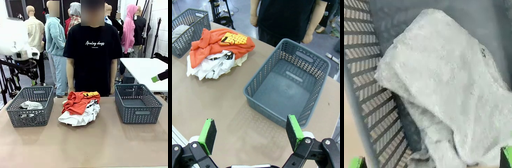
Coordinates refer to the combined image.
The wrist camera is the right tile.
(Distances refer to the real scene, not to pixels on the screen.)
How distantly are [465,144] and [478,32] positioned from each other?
0.164 m

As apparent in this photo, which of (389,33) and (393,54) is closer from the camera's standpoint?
(393,54)

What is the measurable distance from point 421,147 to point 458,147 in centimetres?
11.9

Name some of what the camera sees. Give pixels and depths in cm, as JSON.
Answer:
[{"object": "grey garment", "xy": [450, 90], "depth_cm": 29.0}]

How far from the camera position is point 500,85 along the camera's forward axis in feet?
1.047

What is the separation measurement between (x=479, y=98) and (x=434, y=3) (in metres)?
0.156

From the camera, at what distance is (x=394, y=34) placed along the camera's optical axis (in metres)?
0.371

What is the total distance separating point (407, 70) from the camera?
0.976 ft

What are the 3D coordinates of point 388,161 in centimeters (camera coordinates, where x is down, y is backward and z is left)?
(10.5, -31.6, 5.4)

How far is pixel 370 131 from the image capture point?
0.961 feet

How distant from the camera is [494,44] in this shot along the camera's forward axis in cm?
35.0

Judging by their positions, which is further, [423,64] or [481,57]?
[481,57]

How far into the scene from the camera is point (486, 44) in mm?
352

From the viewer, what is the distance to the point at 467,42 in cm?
31.3

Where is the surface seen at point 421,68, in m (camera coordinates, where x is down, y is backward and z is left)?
(-0.019, -0.295, 0.008)

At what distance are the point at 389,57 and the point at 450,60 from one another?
0.078 meters

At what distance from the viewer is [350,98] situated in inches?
10.61
